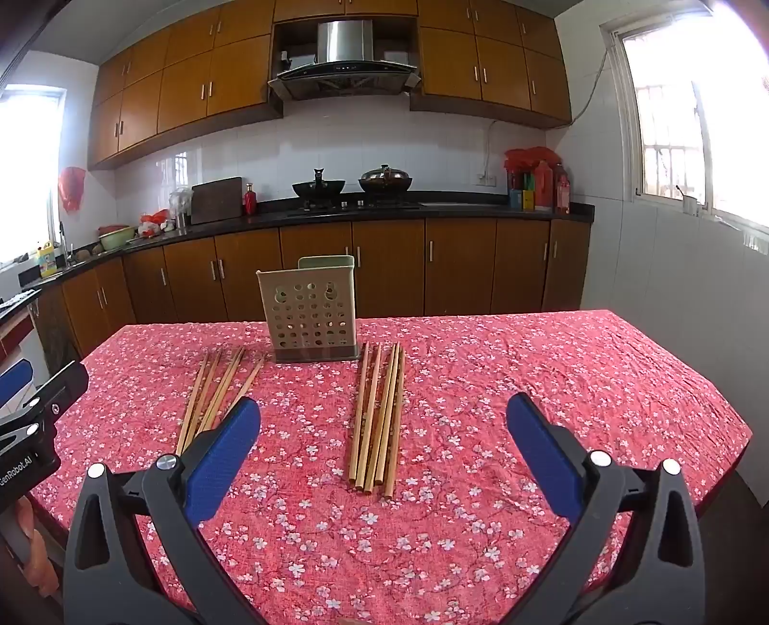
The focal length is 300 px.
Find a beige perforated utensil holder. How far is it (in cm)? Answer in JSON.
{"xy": [308, 302], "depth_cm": 38.6}
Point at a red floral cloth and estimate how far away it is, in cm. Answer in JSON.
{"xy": [468, 530], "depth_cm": 18.1}
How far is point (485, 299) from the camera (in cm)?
166.8
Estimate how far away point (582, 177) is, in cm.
152.2
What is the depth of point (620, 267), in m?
1.341
